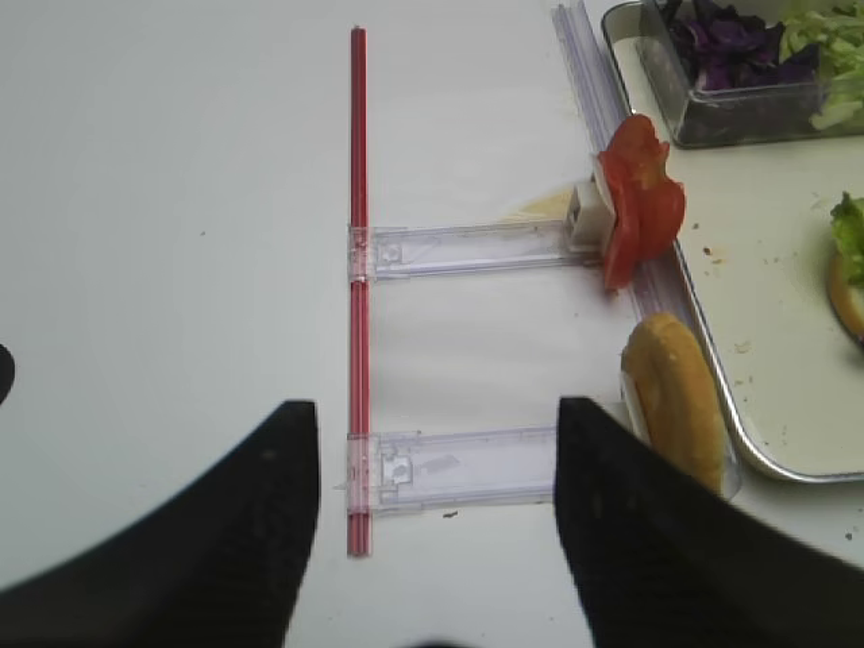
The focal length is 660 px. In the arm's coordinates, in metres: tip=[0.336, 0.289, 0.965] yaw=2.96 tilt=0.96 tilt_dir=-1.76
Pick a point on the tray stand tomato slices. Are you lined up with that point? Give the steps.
Tray stand tomato slices: pixel (637, 201)
Going straight down, the gripper lands at: (428, 617)
Error right in the picture ≈ 0.115 m
Error up in the picture ≈ 0.197 m
Picture right, in the arm's axes = (cos(yaw), sin(yaw)) = (cos(2.96), sin(2.96)) = (-0.984, 0.181)
Picture up, in the arm's axes = (-sin(yaw), cos(yaw)) = (-0.181, -0.984)
Move = error right × picture right + error up × picture up = 0.115 × (-0.984, 0.181) + 0.197 × (-0.181, -0.984) = (-0.149, -0.173) m
New position = tip + move = (0.336, 0.289) + (-0.149, -0.173) = (0.187, 0.116) m
Length of the move = √((-0.149)² + (-0.173)²) = 0.228 m
Lined up (within 0.02 m)? 0.228 ≥ 0.02, so no
